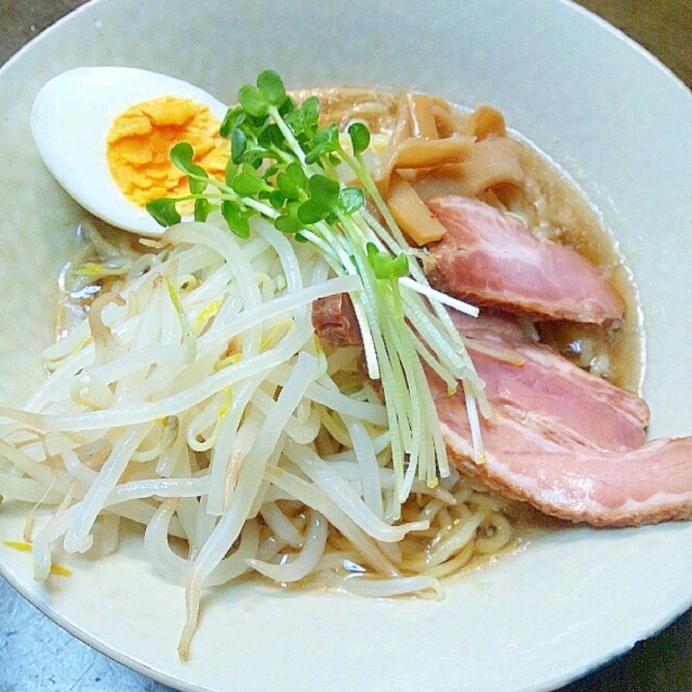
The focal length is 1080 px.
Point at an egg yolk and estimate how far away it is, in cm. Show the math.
Pixel: (155, 146)
Edge pixels: (110, 170), (219, 124)
Size in pixels = √((219 − 110)² + (170 − 124)²) = 118 px
Actual size ≈ 3.2 cm
Distance from the camera = focal length × actual size ÷ size in pixels = 1080 × 3.2 ÷ 118 = 29.3 cm
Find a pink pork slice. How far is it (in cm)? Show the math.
Pixel: (515, 266)
Edge pixels: (428, 206), (621, 314)
Size in pixels = √((621 − 428)² + (314 − 206)²) = 221 px
Actual size ≈ 5.6 cm
Distance from the camera = focal length × actual size ÷ size in pixels = 1080 × 5.6 ÷ 221 = 27.4 cm
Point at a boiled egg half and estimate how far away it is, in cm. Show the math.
Pixel: (125, 138)
Edge pixels: (32, 129), (227, 152)
Size in pixels = √((227 − 32)² + (152 − 129)²) = 196 px
Actual size ≈ 5.2 cm
Distance from the camera = focal length × actual size ÷ size in pixels = 1080 × 5.2 ÷ 196 = 28.7 cm
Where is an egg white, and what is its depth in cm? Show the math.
Pixel: (88, 127)
Edge pixels: (82, 206), (115, 67)
Size in pixels = √((115 − 82)² + (206 − 67)²) = 143 px
Actual size ≈ 3.8 cm
Distance from the camera = focal length × actual size ÷ size in pixels = 1080 × 3.8 ÷ 143 = 28.7 cm
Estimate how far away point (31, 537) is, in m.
0.239
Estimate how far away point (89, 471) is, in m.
0.243
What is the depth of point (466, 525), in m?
0.262
